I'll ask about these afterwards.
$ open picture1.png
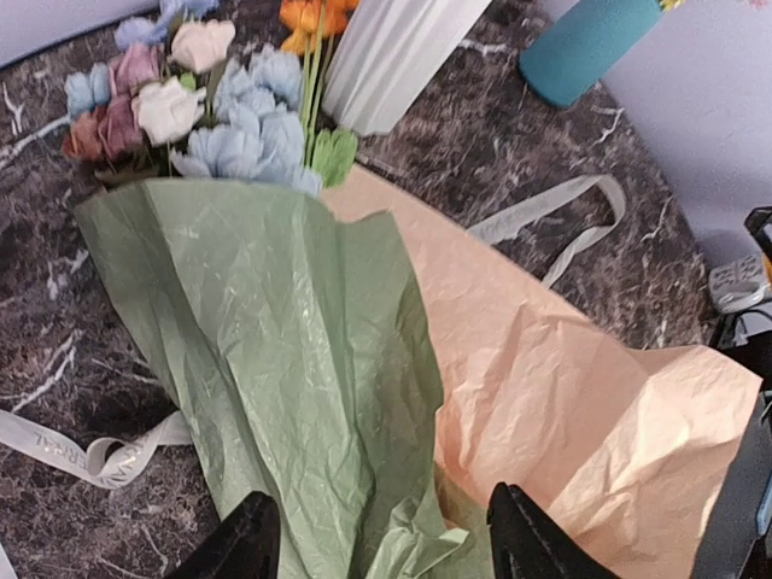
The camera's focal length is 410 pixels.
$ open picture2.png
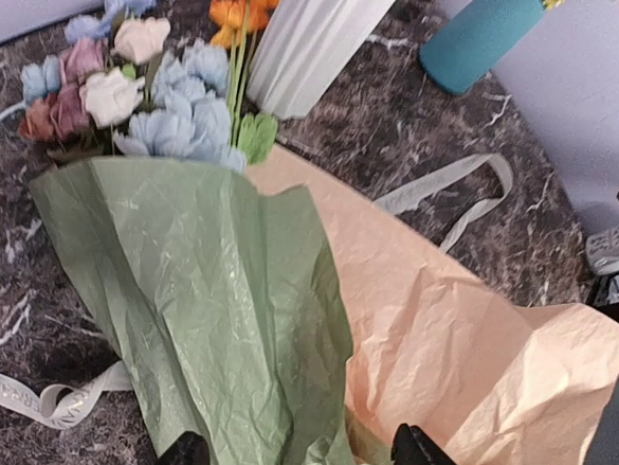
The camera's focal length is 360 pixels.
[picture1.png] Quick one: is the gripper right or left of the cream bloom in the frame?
right
